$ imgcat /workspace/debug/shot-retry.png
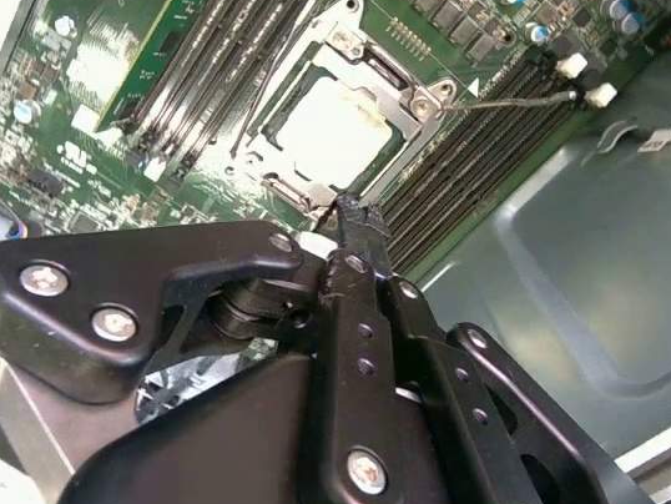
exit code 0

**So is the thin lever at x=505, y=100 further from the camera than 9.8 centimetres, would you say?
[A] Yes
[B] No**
[A] Yes

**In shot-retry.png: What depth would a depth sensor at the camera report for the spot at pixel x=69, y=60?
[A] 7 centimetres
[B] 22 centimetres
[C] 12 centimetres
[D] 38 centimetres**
[B] 22 centimetres

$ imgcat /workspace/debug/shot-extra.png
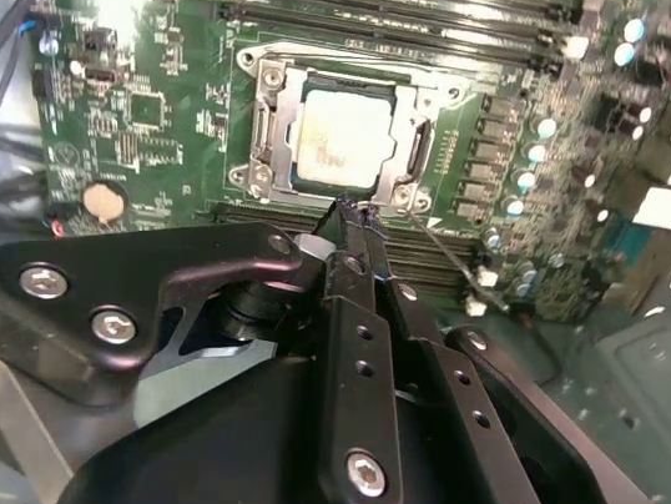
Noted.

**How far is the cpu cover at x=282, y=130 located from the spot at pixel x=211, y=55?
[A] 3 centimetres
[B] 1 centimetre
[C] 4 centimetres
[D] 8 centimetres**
[C] 4 centimetres

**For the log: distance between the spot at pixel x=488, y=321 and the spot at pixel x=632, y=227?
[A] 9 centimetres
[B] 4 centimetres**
[A] 9 centimetres

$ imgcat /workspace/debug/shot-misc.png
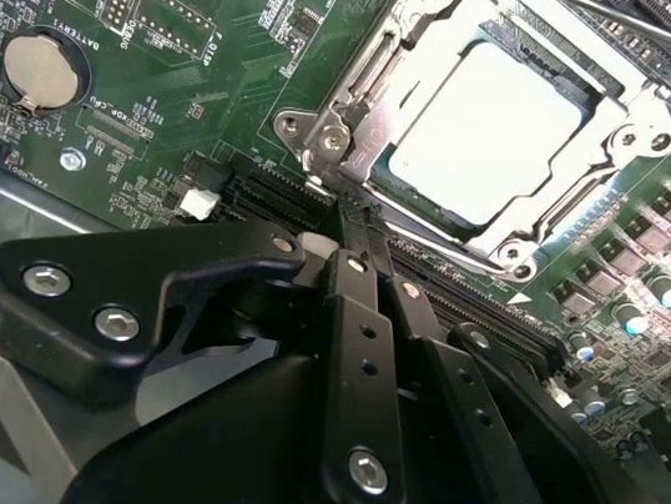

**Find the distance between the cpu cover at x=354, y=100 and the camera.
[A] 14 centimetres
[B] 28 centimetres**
[A] 14 centimetres

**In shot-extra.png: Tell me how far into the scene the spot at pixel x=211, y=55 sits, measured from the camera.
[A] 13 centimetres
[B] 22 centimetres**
[B] 22 centimetres

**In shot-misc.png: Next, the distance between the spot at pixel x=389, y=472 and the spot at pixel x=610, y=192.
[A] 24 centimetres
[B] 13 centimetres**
[B] 13 centimetres

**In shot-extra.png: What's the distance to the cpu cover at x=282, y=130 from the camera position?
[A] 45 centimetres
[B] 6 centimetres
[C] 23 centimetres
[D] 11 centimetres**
[C] 23 centimetres

